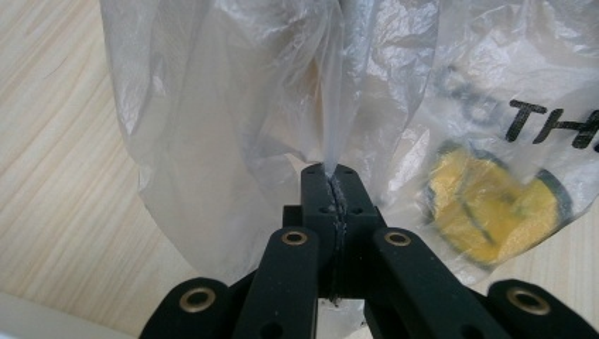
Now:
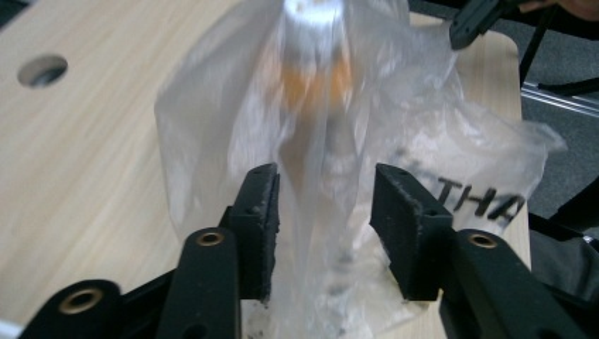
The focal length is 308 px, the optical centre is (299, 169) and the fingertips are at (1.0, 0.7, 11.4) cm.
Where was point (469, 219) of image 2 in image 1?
[564, 152]
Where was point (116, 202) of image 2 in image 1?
[66, 119]
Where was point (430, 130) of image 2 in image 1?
[501, 34]
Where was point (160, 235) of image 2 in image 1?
[123, 165]
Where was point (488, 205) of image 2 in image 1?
[594, 133]
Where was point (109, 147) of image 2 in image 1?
[58, 50]
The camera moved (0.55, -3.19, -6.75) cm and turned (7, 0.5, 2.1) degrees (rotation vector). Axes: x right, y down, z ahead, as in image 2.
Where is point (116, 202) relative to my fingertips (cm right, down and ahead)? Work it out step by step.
In image 1: (66, 119)
Lens distortion: small
With the camera's turn undone = (66, 119) rotated by (-7, -0.5, -2.1) degrees = (63, 165)
Parallax in x = 63 − 116 = -53 px
Pixels from centre = 63 − 299 = -236 px
Depth = (focal length × move right − pixels from centre × move ahead) ÷ parallax = (308 × 0.55 − (-236) × (-6.75)) ÷ (-53) = (169.4 − 1593) ÷ (-53) = -1423.6 ÷ (-53) = 26.9 cm
Right of the camera ≈ -16.2 cm
Down from the camera ≈ 2.9 cm
From the fingertips = (right, down, depth) − fingertips = (-16.2, 2.9, 26.9) − (1.0, 0.7, 11.4) = (-17.2, 2.2, 15.5) cm
Between the fingers? no
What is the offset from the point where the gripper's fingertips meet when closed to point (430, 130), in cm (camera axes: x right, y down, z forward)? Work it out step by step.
In image 1: (501, 34)
Lens distortion: small
With the camera's turn undone = (501, 34) rotated by (-7, -0.5, -2.1) degrees = (484, 71)
Parallax in y = 71 − 130 = -59 px
Pixels from centre = 71 − 169 = -98 px
Depth = (focal length × move down − pixels from centre × move ahead) ÷ parallax = (308 × (-3.19) − (-98) × (-6.75)) ÷ (-59) = (-982.52 − 661.5) ÷ (-59) = -1644.02 ÷ (-59) = 27.9 cm
Right of the camera = (x − centre x) × depth ÷ focal length = (430 − 299) × 27.9 ÷ 308 = 11.9 cm
Down from the camera = (y − centre y) × depth ÷ focal length = (130 − 169) × 27.9 ÷ 308 = -3.5 cm
From the fingertips = (right, down, depth) − fingertips = (11.9, -3.5, 27.9) − (1.0, 0.7, 11.4) = (10.9, -4.2, 16.5) cm
Between the fingers? no
